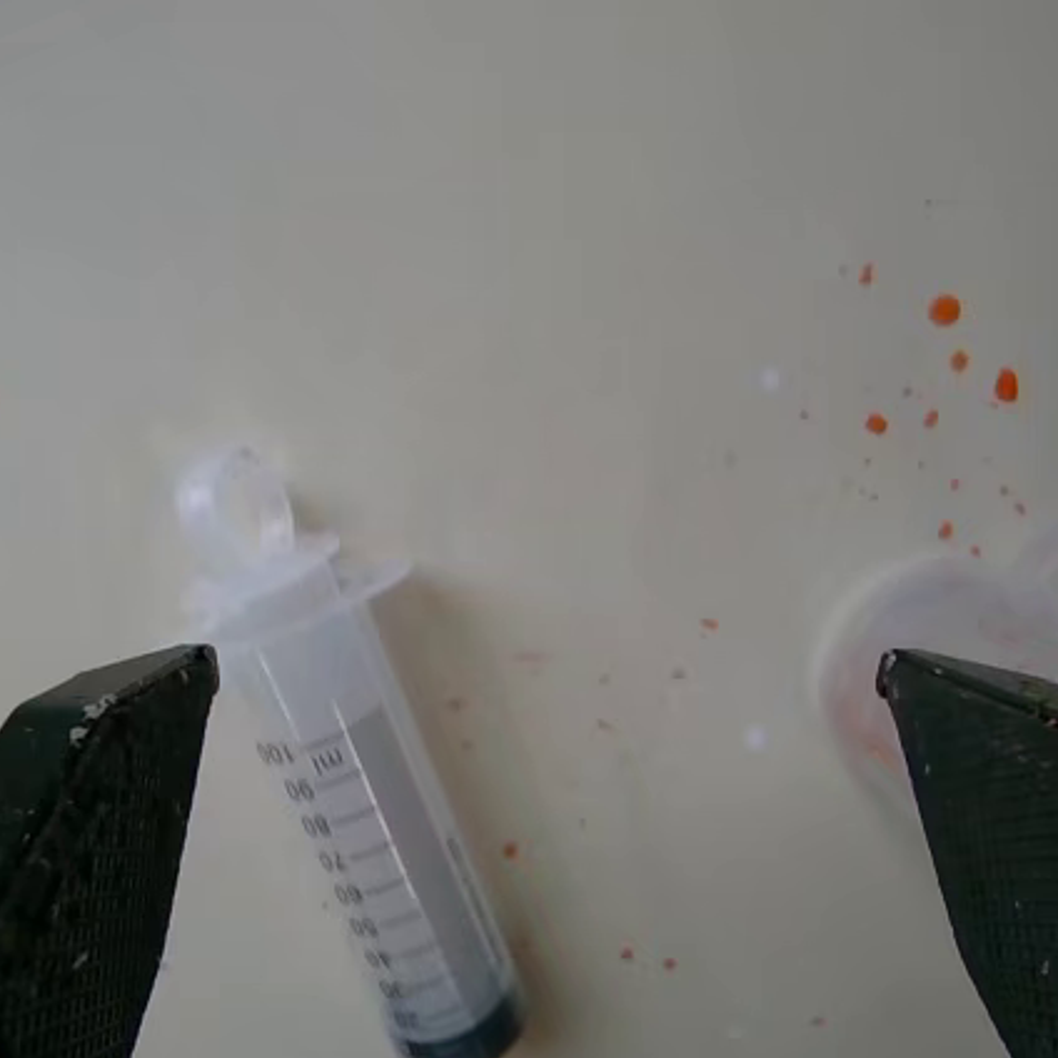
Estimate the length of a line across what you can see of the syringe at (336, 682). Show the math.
Actual size: about 15.7 cm
Edge pixels: (227, 452), (510, 1047)
Size in pixels = sqrt((510 - 227)^2 + (1047 - 452)^2) = 659 px
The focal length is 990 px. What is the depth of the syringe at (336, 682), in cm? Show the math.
Depth = focal length * actual size / size in pixels = 990 * 15.7 / 659 = 23.6 cm
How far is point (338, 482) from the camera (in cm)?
21.5
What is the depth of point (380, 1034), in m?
0.253
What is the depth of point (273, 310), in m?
0.204
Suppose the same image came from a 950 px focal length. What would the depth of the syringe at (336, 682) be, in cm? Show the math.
Depth = focal length * actual size / size in pixels = 950 * 15.7 / 659 = 22.6 cm
